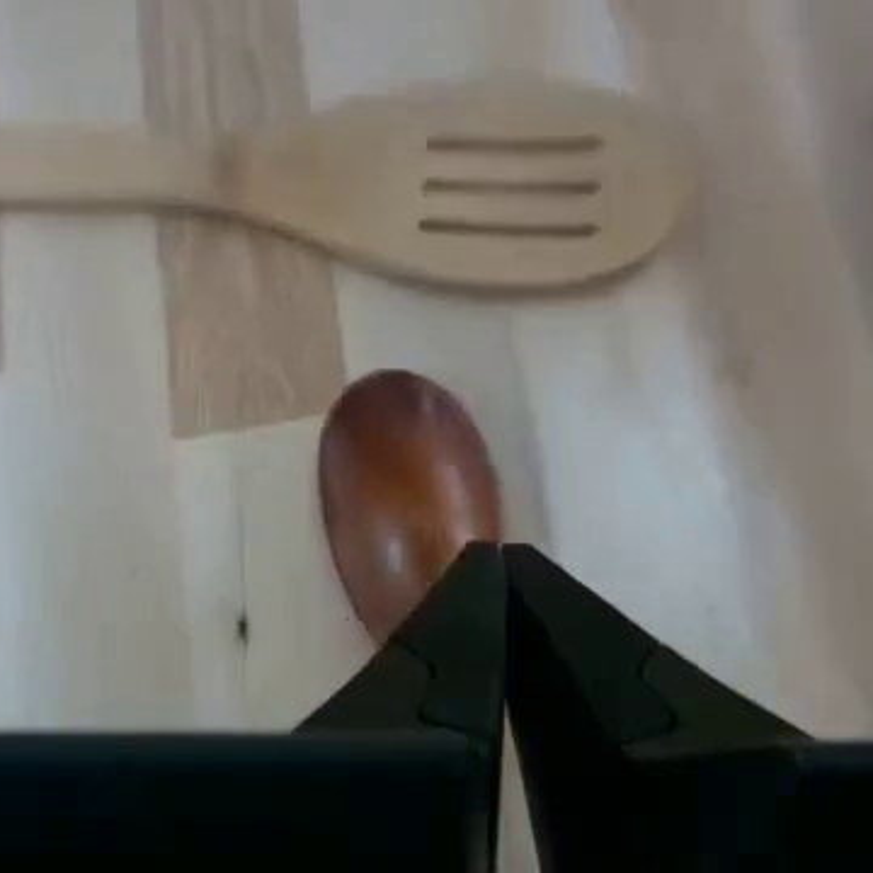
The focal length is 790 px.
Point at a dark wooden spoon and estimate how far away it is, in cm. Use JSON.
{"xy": [408, 476], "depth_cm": 17.4}
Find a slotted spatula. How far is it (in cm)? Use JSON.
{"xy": [500, 185], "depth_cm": 20.4}
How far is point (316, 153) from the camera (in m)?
0.207
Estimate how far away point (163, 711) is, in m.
0.187
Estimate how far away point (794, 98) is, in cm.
21.1
